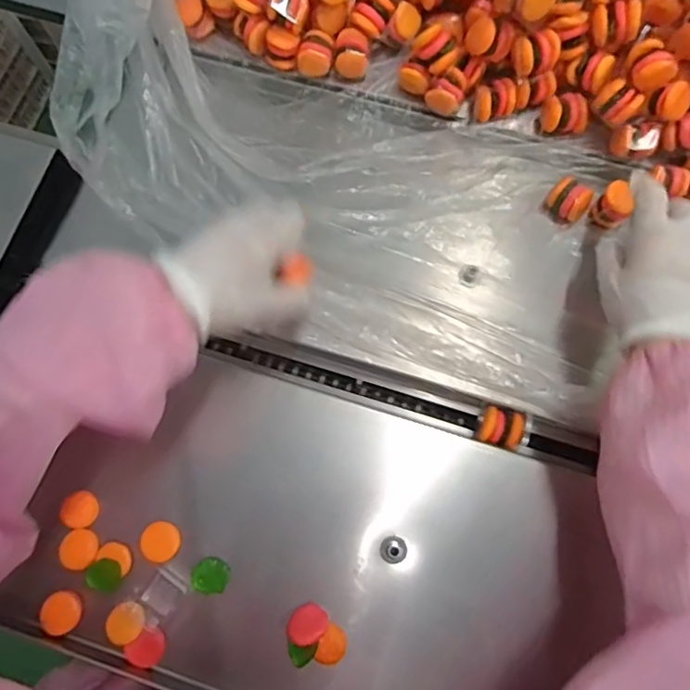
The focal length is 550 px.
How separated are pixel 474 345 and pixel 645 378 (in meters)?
0.133

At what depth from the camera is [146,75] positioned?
475 millimetres

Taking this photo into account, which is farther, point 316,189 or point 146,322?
point 316,189

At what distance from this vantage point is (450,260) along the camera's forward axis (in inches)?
18.12

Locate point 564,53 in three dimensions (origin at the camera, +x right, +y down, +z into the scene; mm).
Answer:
(176, -234, 441)

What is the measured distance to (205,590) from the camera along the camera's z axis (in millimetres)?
406

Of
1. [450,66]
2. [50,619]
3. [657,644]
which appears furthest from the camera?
[450,66]

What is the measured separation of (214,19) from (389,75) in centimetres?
16.9

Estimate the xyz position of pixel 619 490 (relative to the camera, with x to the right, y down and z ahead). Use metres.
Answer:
(0.165, 0.087, 0.330)

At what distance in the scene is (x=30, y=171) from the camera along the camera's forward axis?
466mm

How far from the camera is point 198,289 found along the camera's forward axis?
336mm

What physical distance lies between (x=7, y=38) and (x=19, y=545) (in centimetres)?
134.0

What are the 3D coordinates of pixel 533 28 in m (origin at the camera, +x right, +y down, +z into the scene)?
(0.149, -0.249, 0.432)

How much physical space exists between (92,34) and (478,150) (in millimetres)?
329

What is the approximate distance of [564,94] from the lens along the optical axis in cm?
46.7

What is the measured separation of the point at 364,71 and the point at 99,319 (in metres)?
0.330

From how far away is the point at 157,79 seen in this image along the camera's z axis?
486 mm

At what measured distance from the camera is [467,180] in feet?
1.595

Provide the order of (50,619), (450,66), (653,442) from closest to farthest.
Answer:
(653,442) → (50,619) → (450,66)

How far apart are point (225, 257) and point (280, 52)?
9.33 inches

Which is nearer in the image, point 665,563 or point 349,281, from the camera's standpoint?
point 665,563

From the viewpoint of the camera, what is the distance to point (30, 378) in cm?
31.1

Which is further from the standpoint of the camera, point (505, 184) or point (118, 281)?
point (505, 184)
